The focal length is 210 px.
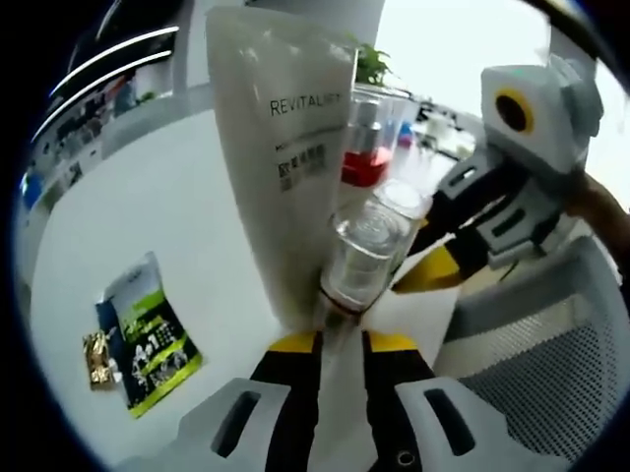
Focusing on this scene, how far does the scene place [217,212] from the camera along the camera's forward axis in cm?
24.4

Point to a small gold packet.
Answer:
[96,356]

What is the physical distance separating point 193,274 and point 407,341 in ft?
0.66

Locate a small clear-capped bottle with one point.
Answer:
[361,246]

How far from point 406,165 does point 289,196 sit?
426mm

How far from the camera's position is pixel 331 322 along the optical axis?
0.368ft

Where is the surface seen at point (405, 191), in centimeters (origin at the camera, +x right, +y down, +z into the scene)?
(3.4, -2.5, 9.6)

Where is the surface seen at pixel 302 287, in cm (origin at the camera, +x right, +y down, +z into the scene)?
(-1.5, 2.1, 9.6)

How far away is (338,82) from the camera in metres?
0.05

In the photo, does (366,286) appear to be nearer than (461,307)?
Yes

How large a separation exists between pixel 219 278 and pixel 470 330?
0.852 feet

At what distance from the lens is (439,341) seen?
0.537 ft

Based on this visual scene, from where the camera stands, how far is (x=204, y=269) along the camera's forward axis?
18.4cm

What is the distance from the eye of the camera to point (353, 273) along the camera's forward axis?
0.264 feet

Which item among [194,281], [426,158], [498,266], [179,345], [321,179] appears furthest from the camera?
[426,158]

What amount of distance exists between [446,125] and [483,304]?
38.96 inches

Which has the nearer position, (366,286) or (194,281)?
(366,286)

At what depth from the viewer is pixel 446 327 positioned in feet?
0.57

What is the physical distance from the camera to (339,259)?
3.23 inches

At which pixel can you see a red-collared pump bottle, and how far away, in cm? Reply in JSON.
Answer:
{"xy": [366, 147], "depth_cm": 9.3}
